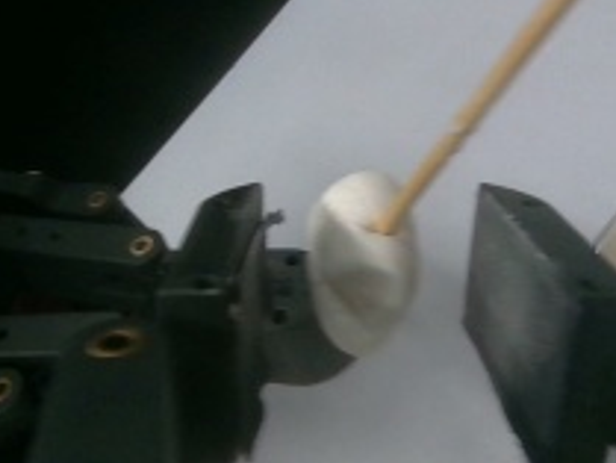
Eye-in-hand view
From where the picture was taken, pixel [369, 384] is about 9 in away.
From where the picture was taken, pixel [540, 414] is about 3 in away.
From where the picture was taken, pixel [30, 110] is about 39 in away.
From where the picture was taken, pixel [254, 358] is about 3 in away.
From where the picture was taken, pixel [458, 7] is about 12 in away.
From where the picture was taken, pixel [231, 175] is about 14 in away.
